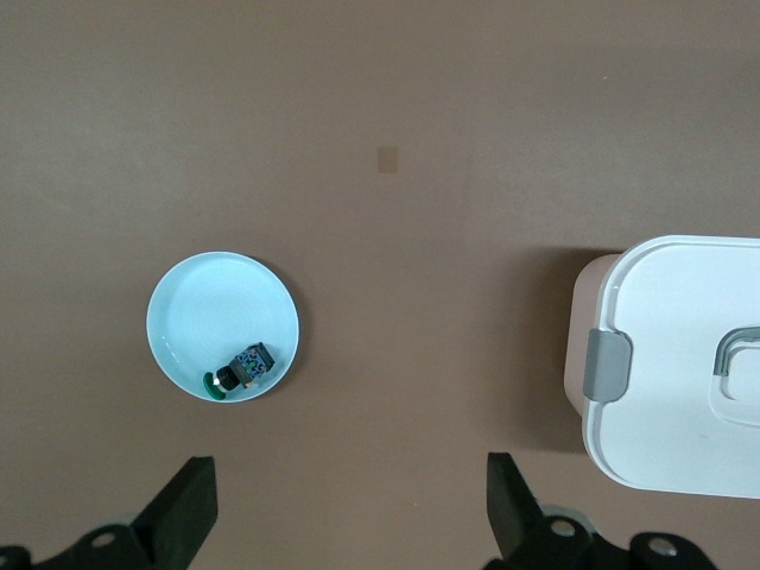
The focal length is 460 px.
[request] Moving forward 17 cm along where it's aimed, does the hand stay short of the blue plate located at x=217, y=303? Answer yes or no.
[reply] Yes.
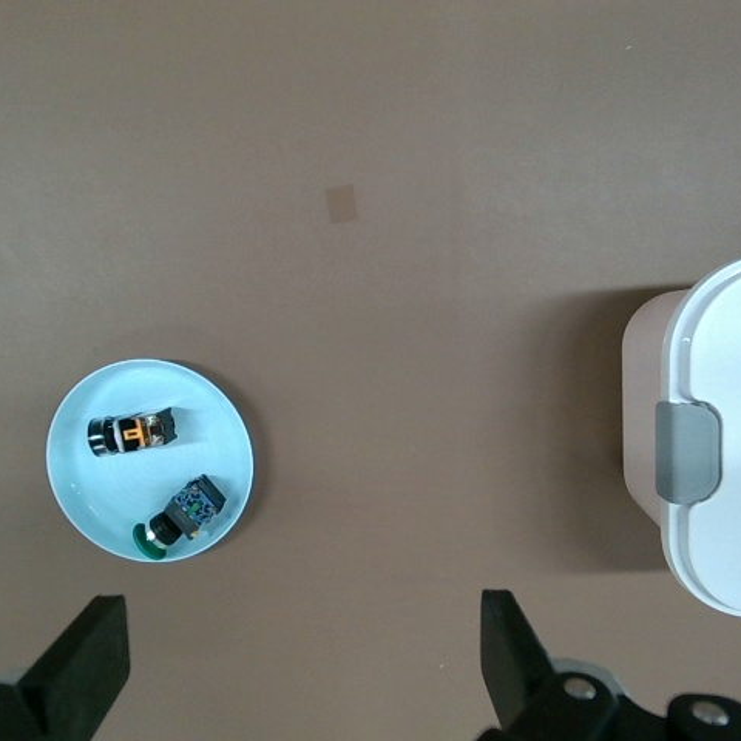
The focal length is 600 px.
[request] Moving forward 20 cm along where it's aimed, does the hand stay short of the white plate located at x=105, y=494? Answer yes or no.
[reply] Yes.
